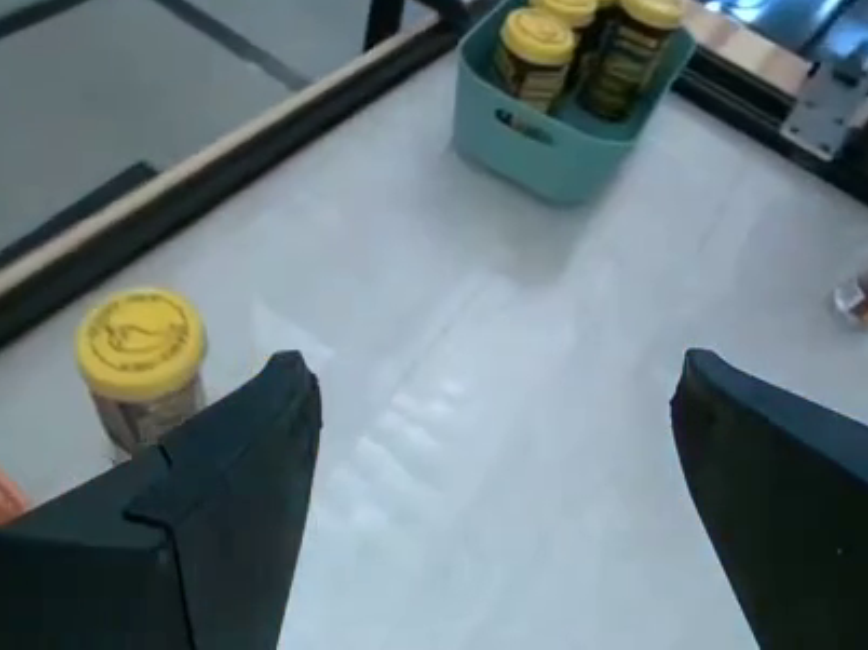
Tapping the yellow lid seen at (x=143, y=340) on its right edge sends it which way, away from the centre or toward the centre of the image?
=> away from the centre
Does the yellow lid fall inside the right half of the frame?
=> no
